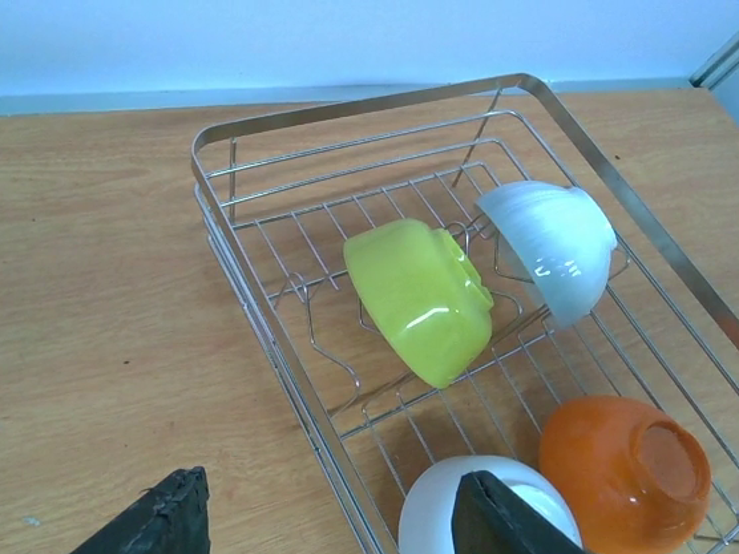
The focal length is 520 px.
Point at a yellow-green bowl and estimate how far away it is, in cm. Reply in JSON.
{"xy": [425, 298], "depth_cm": 28.6}
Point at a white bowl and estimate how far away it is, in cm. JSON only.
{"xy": [561, 235], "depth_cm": 35.2}
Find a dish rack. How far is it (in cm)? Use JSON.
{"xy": [416, 153], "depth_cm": 50.9}
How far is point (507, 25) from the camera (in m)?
0.539
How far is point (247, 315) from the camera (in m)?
0.381
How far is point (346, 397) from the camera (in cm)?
37.6
